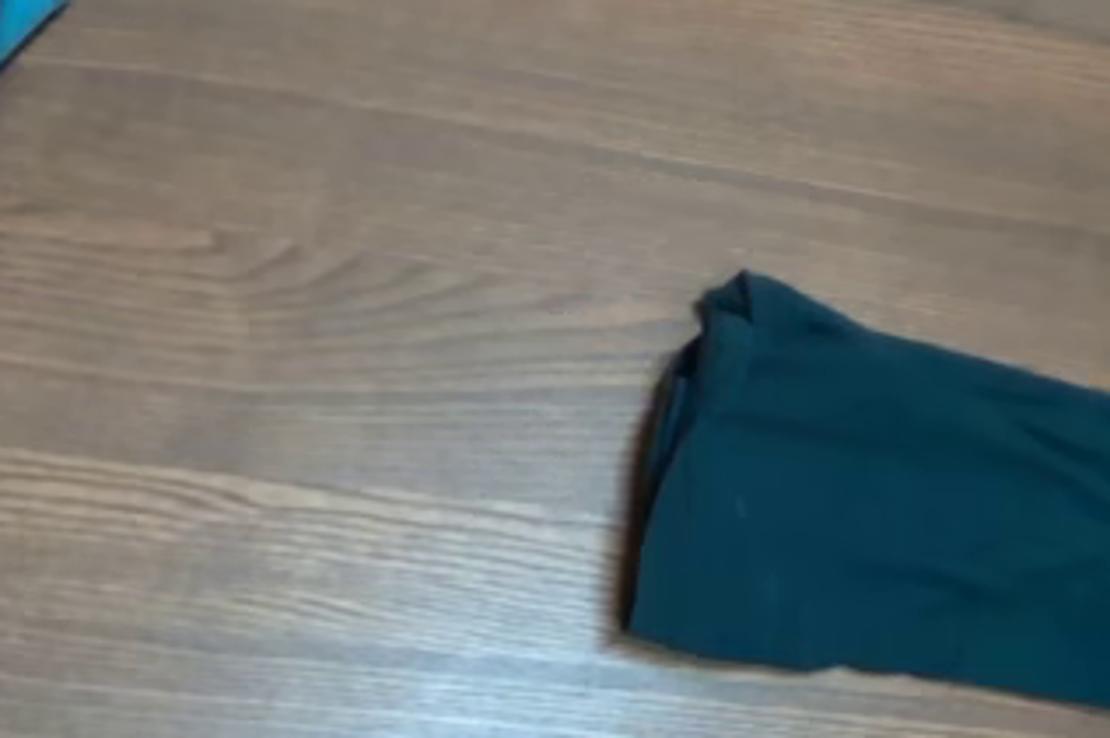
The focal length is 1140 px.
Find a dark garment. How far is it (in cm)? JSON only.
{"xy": [929, 515], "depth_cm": 56.7}
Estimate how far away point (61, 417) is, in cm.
49.5
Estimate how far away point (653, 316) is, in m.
0.585
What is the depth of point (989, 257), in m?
0.655
